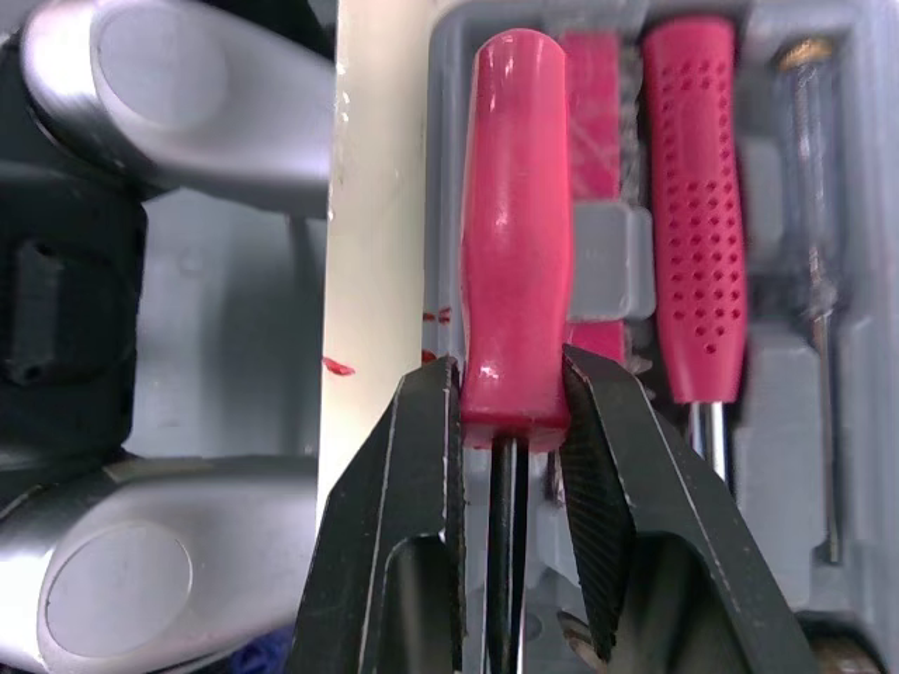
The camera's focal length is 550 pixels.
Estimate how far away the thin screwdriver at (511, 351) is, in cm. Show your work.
Actual span: about 1.5 cm
Edge pixels: (467, 351), (561, 351)
Apparent span = 561 - 467 = 94 px
Distance from the camera = focal length * actual span / apparent span = 550 * 1.5 / 94 = 8.8 cm
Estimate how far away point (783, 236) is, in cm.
13.7
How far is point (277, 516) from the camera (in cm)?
28.8
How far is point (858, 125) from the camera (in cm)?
13.0
